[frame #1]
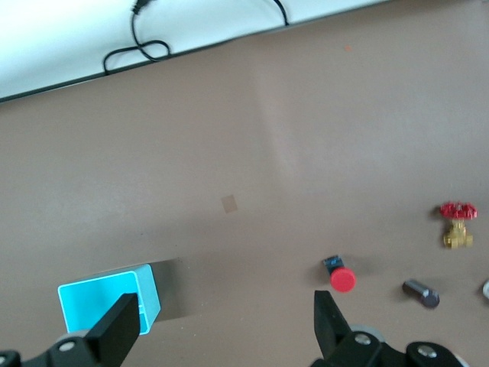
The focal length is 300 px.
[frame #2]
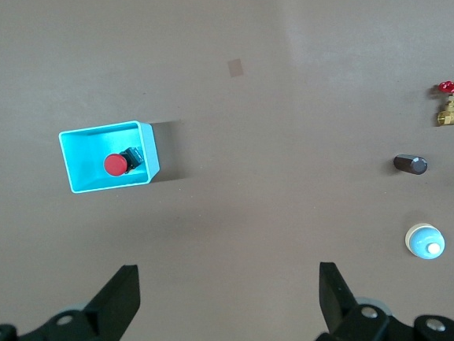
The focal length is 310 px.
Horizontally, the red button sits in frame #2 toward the left.
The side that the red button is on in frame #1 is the right.
